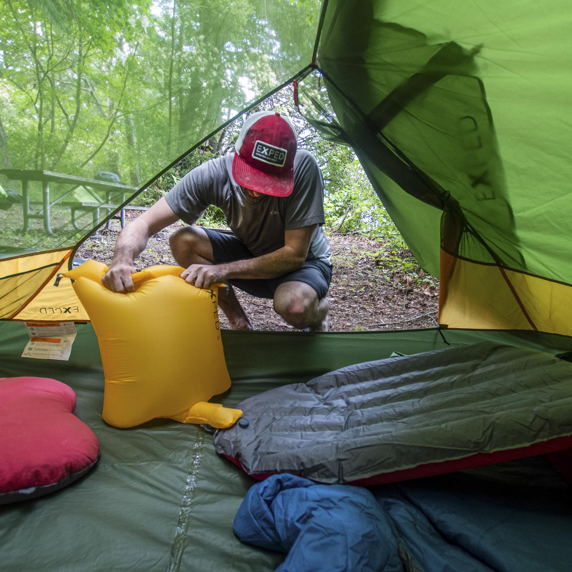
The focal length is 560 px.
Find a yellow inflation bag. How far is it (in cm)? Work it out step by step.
Location: (156, 347)
Endpoints: (93, 260), (221, 428)
Span in pixels = √((221 - 93)² + (428 - 260)²) = 211 px
True span ≈ 54.3 cm
Depth = focal length · true span / span in pixels = 560 · 54.3 / 211 = 144.1 cm
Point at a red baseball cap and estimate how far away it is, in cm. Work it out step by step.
Location: (265, 154)
Endpoints: (265, 193), (266, 111)
Span in pixels = √((266 - 265)² + (193 - 111)²) = 82 px
True span ≈ 25.1 cm
Depth = focal length · true span / span in pixels = 560 · 25.1 / 82 = 171.4 cm
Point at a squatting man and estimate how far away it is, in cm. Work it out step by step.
Location: (255, 223)
Endpoints: (113, 257), (321, 211)
Span in pixels = √((321 - 113)² + (257 - 211)²) = 213 px
True span ≈ 69.6 cm
Depth = focal length · true span / span in pixels = 560 · 69.6 / 213 = 183.0 cm
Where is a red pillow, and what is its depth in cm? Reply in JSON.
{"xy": [8, 443], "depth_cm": 117.0}
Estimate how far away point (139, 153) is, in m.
1.561
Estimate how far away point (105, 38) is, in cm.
136.3
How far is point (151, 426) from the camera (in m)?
1.450
